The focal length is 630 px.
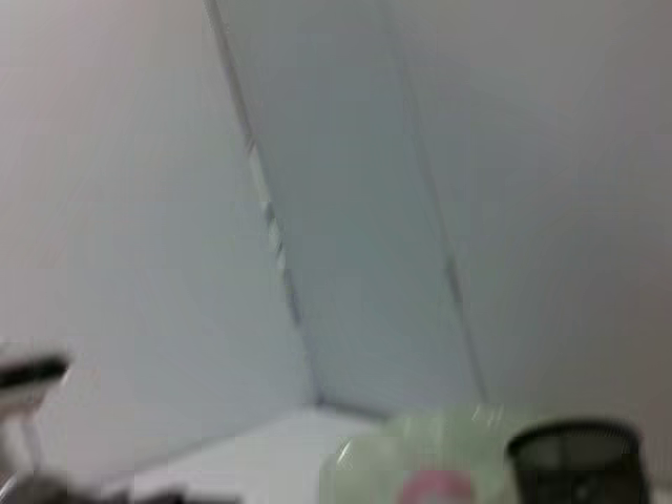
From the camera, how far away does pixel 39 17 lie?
2.788ft

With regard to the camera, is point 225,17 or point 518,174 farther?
point 225,17

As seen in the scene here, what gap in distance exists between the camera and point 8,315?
2.665 feet

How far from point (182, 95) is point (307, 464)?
552 mm

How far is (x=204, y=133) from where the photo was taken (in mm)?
954

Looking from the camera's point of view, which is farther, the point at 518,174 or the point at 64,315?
the point at 64,315

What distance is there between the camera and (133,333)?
88.7 cm

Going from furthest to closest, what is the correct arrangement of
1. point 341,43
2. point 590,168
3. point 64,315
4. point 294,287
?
1. point 294,287
2. point 64,315
3. point 341,43
4. point 590,168

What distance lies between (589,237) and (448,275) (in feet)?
0.593

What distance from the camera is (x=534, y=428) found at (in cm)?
44.1

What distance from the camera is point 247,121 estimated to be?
0.979 meters

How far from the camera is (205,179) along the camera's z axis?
3.115ft

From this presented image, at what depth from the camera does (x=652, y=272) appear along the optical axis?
1.570ft

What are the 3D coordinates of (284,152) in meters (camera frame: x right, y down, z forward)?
(-0.084, -0.144, 0.903)

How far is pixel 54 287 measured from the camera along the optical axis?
84.0 centimetres

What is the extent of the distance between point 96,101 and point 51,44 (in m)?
0.089

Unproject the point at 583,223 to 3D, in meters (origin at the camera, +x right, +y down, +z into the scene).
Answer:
(0.193, -0.025, 0.516)

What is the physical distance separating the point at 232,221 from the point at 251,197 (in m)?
0.049

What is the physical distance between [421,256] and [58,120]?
1.708 feet

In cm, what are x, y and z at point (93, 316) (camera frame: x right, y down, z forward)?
(-33.5, 8.5, 86.2)

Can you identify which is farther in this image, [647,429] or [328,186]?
[328,186]

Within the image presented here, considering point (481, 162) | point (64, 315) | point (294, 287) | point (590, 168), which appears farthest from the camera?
point (294, 287)

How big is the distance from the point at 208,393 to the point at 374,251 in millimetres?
351
